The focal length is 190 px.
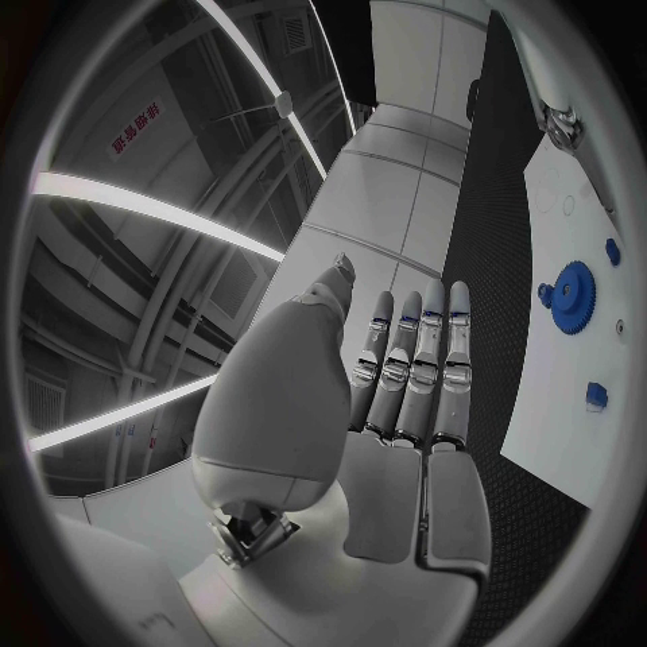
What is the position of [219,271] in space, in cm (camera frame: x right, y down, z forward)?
(-137.0, -55.2, 207.9)

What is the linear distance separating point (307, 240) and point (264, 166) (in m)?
1.720

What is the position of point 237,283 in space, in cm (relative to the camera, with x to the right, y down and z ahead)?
(-148.6, -56.3, 285.5)

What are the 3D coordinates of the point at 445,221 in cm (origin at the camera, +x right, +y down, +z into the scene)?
(97.1, -67.7, 122.5)

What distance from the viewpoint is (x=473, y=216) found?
1.229ft

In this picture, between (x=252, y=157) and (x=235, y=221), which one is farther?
(x=235, y=221)

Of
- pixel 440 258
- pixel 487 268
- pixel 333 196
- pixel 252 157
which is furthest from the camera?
pixel 252 157

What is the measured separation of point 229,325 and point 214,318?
1.188 feet

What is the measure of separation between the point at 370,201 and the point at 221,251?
209.6 cm

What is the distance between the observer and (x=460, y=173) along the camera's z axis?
133.0cm

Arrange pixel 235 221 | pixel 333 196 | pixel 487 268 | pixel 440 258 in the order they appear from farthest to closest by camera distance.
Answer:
pixel 235 221 > pixel 333 196 > pixel 440 258 > pixel 487 268

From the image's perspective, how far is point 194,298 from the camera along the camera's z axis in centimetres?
219.3

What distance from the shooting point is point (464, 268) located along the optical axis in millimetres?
388

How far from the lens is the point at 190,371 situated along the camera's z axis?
2.384 metres

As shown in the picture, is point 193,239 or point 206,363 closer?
point 193,239

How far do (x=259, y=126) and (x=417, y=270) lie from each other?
9.703 ft

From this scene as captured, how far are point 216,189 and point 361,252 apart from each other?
5.878ft

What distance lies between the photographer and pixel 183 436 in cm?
258.8

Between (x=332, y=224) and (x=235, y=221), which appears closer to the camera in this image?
(x=332, y=224)

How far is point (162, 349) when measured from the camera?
1.863 m

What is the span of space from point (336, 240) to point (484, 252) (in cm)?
117.5

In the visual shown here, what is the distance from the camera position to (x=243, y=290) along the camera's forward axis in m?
3.015

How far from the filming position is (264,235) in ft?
10.099
